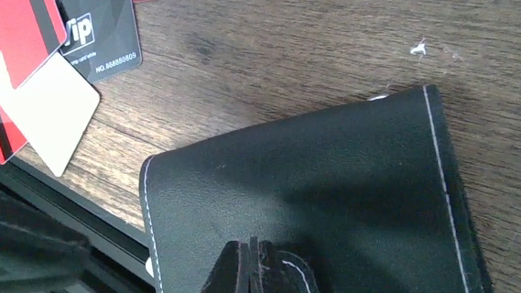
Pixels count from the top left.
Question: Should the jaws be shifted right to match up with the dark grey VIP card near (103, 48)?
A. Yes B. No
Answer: B.

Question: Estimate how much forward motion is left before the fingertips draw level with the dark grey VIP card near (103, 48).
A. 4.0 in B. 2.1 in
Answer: A.

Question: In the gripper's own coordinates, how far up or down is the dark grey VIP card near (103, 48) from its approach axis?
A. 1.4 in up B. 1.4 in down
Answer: A.

